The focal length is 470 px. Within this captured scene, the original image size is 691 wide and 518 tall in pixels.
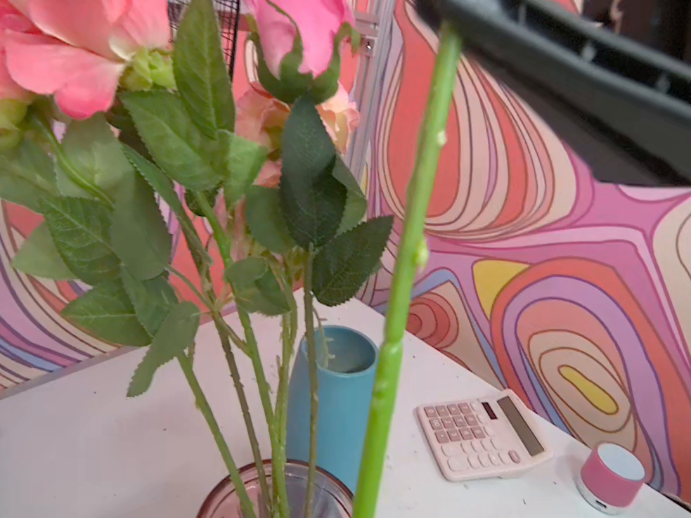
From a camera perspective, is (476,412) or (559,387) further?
(559,387)

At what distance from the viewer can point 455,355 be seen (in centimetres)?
87.6

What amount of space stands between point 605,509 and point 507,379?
259 mm

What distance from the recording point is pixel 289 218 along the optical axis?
234mm

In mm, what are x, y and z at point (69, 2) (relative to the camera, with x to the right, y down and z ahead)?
(-104, -90, 180)

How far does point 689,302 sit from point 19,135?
28.61 inches

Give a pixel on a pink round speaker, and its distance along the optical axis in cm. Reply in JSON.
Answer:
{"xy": [610, 476], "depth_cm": 56.4}

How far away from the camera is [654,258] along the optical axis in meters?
0.638

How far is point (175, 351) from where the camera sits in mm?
226

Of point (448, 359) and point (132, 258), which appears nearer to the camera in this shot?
point (132, 258)

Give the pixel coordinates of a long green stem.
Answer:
[387,348]

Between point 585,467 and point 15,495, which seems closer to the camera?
point 15,495

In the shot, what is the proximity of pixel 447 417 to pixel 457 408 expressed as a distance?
0.091 feet

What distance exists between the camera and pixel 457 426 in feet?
2.085

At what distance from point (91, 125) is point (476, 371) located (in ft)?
2.499

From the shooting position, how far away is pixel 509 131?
0.735 meters

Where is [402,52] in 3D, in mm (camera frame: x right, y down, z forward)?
(97, -329, 837)

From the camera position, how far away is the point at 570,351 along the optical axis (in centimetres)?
73.3

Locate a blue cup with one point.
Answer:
[333, 386]

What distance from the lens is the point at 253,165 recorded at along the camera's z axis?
20.5 centimetres

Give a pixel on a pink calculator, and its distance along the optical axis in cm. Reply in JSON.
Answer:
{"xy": [484, 432], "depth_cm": 63.0}
